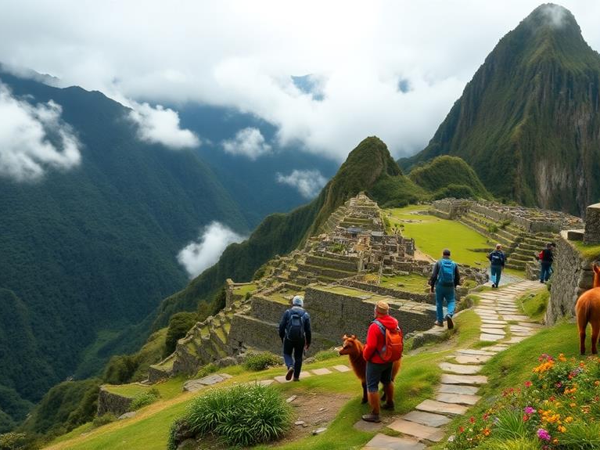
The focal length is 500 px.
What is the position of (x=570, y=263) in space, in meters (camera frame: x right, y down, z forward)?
(5.03, 0.72, 9.47)

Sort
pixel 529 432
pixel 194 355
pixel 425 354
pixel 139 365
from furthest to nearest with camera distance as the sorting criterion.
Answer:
pixel 139 365 > pixel 194 355 > pixel 425 354 > pixel 529 432

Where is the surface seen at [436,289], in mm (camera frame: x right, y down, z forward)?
(3203, 1516, 11927)

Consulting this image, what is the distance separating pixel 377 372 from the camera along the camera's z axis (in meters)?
6.86

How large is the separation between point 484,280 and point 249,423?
74.5 feet

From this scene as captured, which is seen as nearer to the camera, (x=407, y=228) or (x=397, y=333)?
(x=397, y=333)

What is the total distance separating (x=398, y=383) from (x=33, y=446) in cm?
2990

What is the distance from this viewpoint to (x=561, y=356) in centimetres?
626

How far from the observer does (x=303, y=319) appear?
9643mm

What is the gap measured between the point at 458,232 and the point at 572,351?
173 ft

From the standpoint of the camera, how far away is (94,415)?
116 feet

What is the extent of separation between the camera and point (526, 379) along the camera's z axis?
21.7 ft

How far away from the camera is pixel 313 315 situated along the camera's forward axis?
23998 mm

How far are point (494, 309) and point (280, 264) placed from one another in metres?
40.2

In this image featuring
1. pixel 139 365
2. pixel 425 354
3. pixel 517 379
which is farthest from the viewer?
pixel 139 365

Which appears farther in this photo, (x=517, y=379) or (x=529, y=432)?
(x=517, y=379)

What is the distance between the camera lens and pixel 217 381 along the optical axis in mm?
14520

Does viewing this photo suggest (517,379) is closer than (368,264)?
Yes

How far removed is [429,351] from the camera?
1086 centimetres

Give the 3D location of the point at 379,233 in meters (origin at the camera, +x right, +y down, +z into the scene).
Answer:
(7.09, 0.78, 44.98)

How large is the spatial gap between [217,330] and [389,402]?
25650mm

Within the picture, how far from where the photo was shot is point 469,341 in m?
10.3

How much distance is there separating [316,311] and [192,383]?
915 centimetres
